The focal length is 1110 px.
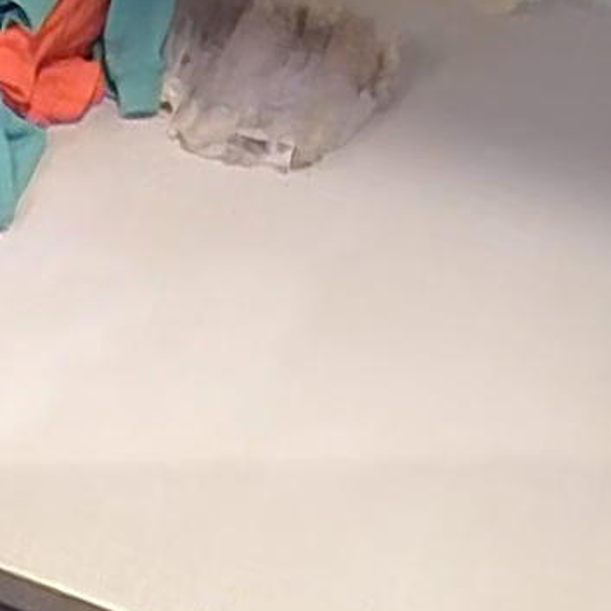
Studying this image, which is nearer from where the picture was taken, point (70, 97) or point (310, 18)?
point (70, 97)

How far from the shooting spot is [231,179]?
71.1cm

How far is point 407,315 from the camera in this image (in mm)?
659

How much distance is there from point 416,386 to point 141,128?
9.96 inches

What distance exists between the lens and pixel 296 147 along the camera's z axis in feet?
2.361

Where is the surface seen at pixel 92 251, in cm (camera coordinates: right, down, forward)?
(-13.0, -3.3, 66.5)

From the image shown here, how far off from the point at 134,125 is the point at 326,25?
189mm

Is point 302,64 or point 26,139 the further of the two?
point 302,64

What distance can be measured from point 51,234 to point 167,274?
0.078m

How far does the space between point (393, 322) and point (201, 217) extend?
137mm

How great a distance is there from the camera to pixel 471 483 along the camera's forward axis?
597 mm

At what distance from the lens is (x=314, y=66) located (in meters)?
0.780

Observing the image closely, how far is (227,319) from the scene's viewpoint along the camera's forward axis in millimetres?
647

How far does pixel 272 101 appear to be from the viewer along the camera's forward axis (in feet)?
2.439

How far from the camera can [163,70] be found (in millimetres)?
732

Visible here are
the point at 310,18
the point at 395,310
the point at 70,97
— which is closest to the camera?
the point at 395,310

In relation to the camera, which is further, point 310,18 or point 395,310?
point 310,18

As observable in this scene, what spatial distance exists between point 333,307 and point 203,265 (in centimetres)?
8.3

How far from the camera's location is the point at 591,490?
60.4 cm

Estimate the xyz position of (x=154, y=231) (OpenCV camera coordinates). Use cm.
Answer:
(-9.3, -4.6, 67.7)

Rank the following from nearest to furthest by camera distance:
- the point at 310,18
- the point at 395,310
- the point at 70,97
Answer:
the point at 395,310, the point at 70,97, the point at 310,18

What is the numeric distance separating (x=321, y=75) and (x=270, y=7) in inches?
3.23

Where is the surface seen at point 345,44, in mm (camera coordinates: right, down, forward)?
(28, -192, 818)
